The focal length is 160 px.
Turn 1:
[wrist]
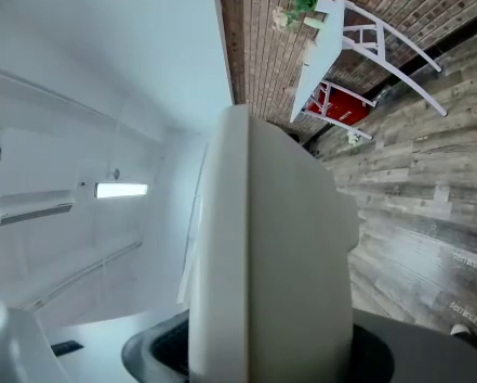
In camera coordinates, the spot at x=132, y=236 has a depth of 3.57 m.
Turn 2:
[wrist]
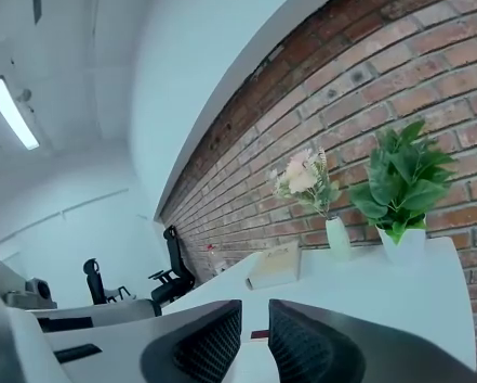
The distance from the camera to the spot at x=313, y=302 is 0.27 m.
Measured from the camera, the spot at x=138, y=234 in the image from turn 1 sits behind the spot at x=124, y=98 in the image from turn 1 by 1.62 m.
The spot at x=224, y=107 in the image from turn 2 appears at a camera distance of 0.75 m.
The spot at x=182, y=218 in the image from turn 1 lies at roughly 3.72 m from the camera.
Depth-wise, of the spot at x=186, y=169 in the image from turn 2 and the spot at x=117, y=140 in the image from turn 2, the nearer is the spot at x=186, y=169 in the image from turn 2.
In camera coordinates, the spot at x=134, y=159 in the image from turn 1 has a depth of 2.91 m.
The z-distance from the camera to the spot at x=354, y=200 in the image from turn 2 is 0.27 m.
